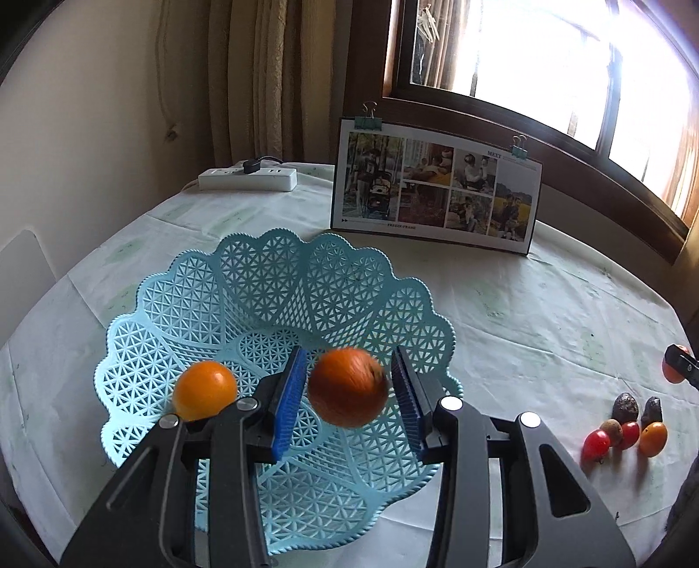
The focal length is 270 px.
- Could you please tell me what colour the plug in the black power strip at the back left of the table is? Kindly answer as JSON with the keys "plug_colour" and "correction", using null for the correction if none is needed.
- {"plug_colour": "black", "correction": "The power strip is white, not black."}
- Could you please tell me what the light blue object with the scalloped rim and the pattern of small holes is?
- It is a round, open plastic basket.
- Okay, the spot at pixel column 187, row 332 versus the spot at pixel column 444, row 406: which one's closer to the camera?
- the spot at pixel column 444, row 406
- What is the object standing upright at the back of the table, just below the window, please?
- It is a white-bordered board or calendar page showing several photos of people, with clips on its top edge.
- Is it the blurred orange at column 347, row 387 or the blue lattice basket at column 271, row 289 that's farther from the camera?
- the blue lattice basket
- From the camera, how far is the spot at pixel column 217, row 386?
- 5.3 inches
